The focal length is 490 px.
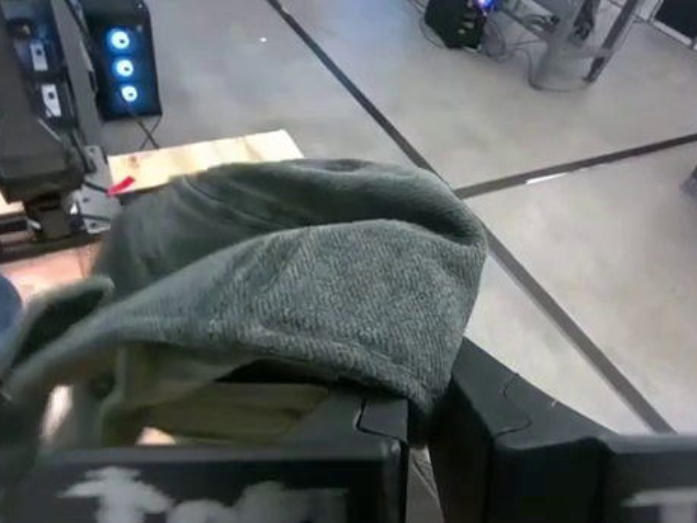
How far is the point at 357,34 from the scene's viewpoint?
336.8 centimetres

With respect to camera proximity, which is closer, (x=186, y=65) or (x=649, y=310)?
(x=649, y=310)

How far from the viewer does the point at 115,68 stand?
206.9 cm

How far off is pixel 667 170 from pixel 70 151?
10.264 feet

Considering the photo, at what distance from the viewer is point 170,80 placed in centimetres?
257.6

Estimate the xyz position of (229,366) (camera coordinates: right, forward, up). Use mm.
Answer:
(-22, 92, -19)

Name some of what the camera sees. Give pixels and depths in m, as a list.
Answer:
- hat [289,275]: 0.087 m

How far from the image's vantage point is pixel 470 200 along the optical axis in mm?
2310

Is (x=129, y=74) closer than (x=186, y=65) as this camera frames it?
Yes

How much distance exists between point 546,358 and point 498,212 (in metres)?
0.789

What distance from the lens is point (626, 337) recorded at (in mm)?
1872

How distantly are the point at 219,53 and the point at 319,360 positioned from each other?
10.238ft

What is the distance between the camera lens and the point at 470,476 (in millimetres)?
70

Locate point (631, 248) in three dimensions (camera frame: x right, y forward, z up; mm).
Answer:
(1336, 2248, 60)

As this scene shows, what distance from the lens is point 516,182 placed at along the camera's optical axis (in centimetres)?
246.6

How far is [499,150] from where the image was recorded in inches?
103.92

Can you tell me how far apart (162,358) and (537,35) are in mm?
3743

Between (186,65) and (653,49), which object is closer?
(186,65)
